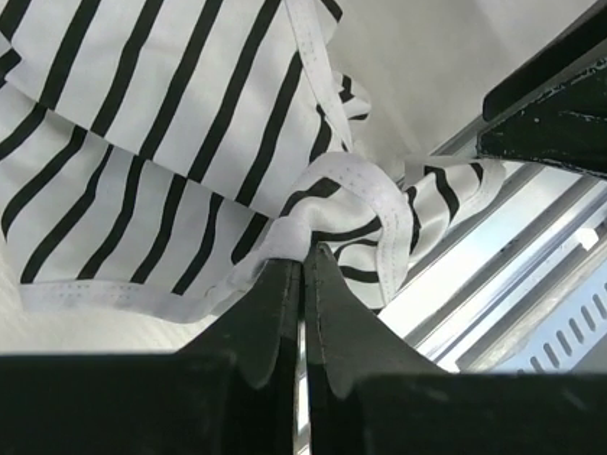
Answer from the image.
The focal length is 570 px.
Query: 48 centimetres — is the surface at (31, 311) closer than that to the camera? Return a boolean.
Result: True
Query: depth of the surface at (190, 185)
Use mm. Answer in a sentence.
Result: In camera coordinates, the surface at (190, 185) has a depth of 231 millimetres.
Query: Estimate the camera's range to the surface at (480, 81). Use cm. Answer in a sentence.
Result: The z-distance from the camera to the surface at (480, 81) is 29.9 centimetres.
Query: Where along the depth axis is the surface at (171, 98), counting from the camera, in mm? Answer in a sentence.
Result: The surface at (171, 98) lies at roughly 189 millimetres from the camera.
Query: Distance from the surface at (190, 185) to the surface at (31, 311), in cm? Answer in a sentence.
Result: The 3D distance between the surface at (31, 311) and the surface at (190, 185) comes to 8.1 centimetres.
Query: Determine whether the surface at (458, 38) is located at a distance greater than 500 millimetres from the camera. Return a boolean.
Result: False
